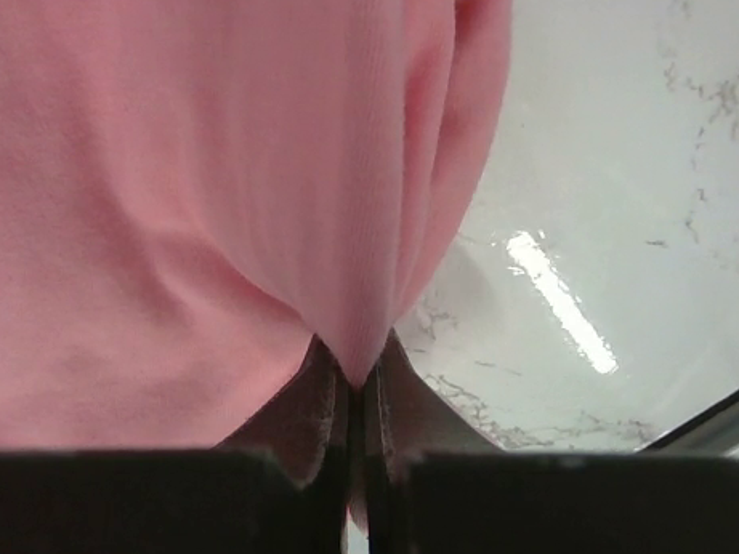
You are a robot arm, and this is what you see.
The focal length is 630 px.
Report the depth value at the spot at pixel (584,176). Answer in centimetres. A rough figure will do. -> 19cm
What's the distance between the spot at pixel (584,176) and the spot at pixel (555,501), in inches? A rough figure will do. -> 7in
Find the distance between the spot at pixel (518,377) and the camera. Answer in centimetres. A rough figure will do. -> 24cm
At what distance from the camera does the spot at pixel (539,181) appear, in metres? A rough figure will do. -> 0.19m
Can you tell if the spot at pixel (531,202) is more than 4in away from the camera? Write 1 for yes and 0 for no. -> 1
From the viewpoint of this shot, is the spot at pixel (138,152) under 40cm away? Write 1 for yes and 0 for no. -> 1
